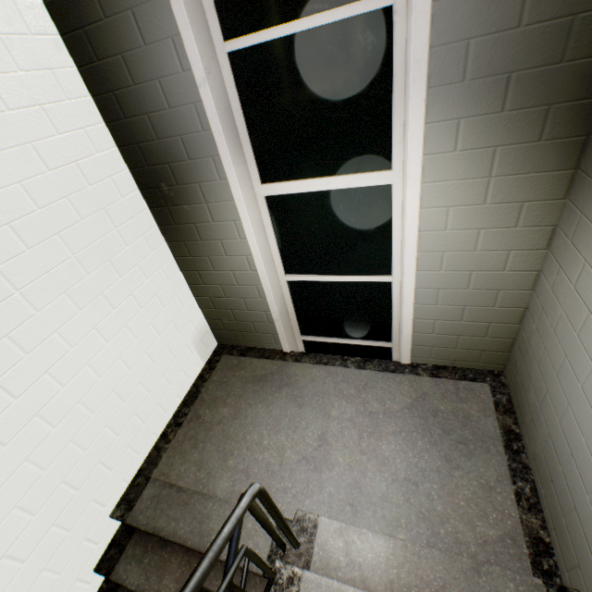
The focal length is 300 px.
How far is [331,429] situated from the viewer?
254 cm

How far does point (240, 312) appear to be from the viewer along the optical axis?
316 centimetres

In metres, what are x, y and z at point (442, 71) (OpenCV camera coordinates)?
(0.75, -1.14, 1.51)

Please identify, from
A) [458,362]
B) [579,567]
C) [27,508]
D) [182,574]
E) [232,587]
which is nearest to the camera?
[232,587]

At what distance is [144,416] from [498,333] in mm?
3106

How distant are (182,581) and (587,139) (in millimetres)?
3657

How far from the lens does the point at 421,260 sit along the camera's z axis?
220cm

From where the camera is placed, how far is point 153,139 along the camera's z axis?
2189mm

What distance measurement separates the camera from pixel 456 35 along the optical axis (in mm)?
1414

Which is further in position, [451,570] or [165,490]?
[165,490]

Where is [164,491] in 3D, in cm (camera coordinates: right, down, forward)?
(-107, 159, 240)

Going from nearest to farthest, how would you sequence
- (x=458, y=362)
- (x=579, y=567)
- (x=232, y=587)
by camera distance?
1. (x=232, y=587)
2. (x=579, y=567)
3. (x=458, y=362)

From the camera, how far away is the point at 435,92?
157 cm

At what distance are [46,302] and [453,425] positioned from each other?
3.06 m

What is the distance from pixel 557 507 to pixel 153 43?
3.62 m

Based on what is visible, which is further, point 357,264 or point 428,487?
point 357,264

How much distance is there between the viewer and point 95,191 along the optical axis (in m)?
2.17

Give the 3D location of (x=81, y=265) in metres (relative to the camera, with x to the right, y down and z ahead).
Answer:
(-1.51, -0.21, 2.09)

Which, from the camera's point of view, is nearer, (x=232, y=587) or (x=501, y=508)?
(x=232, y=587)

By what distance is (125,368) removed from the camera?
244 centimetres

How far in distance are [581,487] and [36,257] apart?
3276mm

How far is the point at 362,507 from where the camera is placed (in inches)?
81.2

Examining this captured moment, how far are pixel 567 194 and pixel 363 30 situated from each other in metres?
1.47
